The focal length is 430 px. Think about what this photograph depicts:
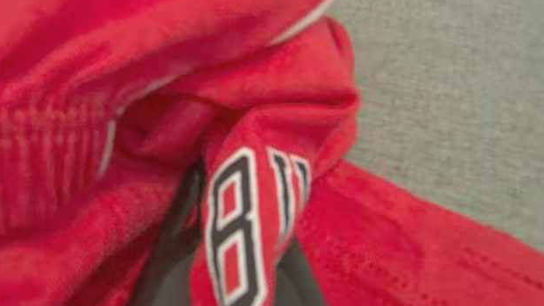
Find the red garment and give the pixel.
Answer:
(5,26)

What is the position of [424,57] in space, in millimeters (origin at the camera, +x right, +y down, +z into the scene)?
(51, -32, 151)

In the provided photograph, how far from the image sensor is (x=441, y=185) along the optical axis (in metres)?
0.13

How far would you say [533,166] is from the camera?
0.13 meters

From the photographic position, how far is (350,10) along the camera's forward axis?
16.0 centimetres

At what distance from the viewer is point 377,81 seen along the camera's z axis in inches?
5.68

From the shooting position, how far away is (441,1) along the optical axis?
0.547 feet

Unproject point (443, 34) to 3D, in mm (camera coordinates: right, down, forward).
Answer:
(60, -42, 157)

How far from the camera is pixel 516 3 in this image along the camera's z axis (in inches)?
6.69

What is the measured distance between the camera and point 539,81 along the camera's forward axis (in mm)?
150

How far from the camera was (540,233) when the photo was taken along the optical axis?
0.404 ft
